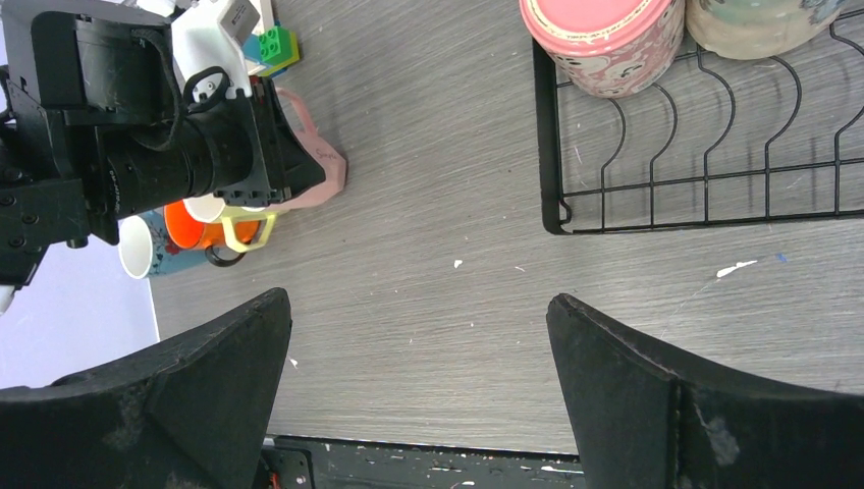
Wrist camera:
in camera coordinates (x right, y down, z forward), what is the position of the pink cup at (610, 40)? use mm.
=> 99, -113, 235
